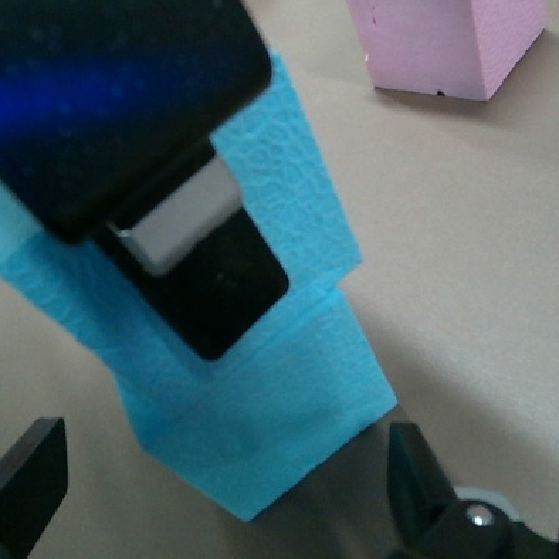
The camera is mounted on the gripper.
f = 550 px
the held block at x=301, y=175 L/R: Right.
